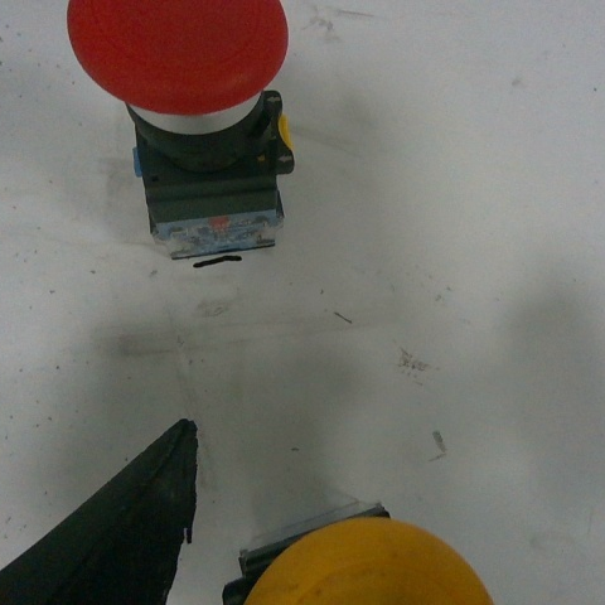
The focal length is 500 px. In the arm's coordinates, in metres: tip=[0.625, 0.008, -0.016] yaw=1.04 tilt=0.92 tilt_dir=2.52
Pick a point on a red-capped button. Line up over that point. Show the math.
Red-capped button: at (185, 57)
Spot straight below the gripper: (350, 450)
Error right in the picture ≈ -0.041 m
Error up in the picture ≈ 0.057 m
Picture right, in the arm's axes = (cos(yaw), sin(yaw)) = (cos(1.04), sin(1.04)) = (0.506, 0.862)
Picture up, in the arm's axes = (-sin(yaw), cos(yaw)) = (-0.862, 0.506)
Move = error right × picture right + error up × picture up = -0.041 × (0.506, 0.862) + 0.057 × (-0.862, 0.506) = (-0.070, -0.006) m
Target = tip + move = (0.625, 0.008) + (-0.070, -0.006) = (0.555, 0.002) m
Distance to move = √((-0.070)² + (-0.006)²) = 0.070 m
Lined up before moving (within 0.02 m)? 0.070 ≥ 0.02, so no
